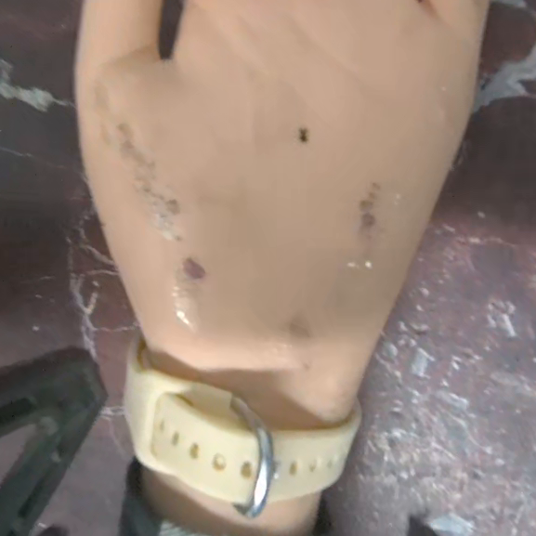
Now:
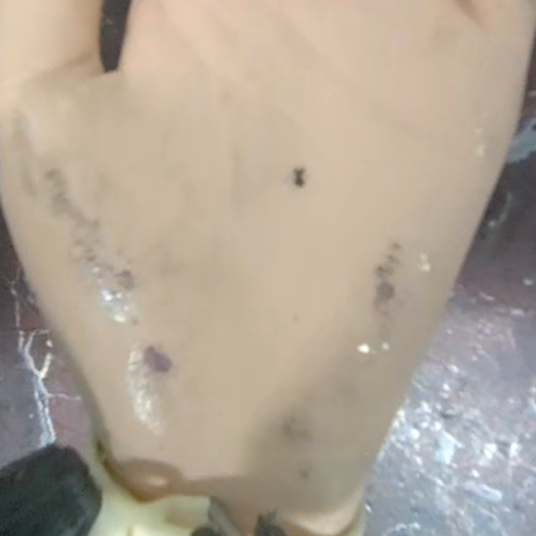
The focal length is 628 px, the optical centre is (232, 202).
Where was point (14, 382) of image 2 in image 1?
[65, 318]
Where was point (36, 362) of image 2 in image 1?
[84, 300]
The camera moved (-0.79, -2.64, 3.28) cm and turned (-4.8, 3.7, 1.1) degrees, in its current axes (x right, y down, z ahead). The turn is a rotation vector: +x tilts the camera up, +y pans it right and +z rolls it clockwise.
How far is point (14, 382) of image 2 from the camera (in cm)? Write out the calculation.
Same point in image 1: (65, 318)
Lens distortion: small, but non-square pixels can throw off triangulation
Depth ≈ 17.1 cm
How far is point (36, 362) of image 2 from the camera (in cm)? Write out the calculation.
Same point in image 1: (84, 300)
Lens distortion: small, but non-square pixels can throw off triangulation
Depth ≈ 16.8 cm
